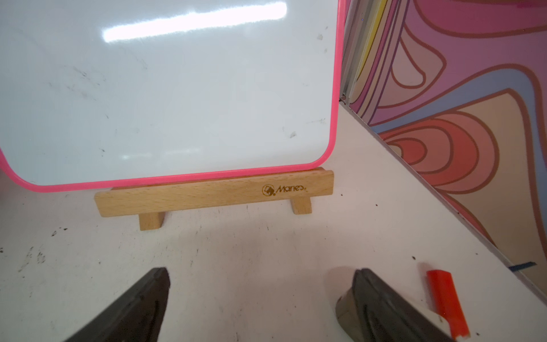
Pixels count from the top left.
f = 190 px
<question>Tell me the distance between the surface at (x=340, y=61) and the surface at (x=459, y=177). (in inches)</question>
<answer>9.3</answer>
<question>Give me the direct distance from the surface at (x=292, y=34) to the surface at (x=446, y=124). (in inches)</question>
<answer>10.1</answer>
<question>From the surface at (x=357, y=159), how far is the surface at (x=352, y=210) (inches)?</question>
<answer>3.5</answer>
<question>Estimate depth: the surface at (x=292, y=34). (in inches)</question>
<answer>5.8</answer>
